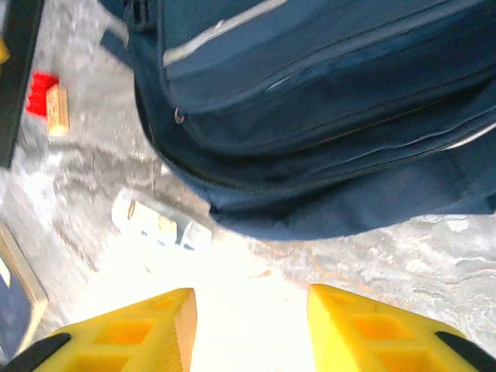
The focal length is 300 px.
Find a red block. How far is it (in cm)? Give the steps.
Position in the image: (43, 80)
Opposite edges: (35, 116), (46, 73)
Size in the image = √((46 - 35)² + (116 - 73)²) = 44 px
Real size ≈ 6.4 cm
Distance = focal length · real size / size in the image = 300 · 6.4 / 44 = 43.6 cm
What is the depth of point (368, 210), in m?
0.169
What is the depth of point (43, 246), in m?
0.434
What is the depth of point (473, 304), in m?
0.184
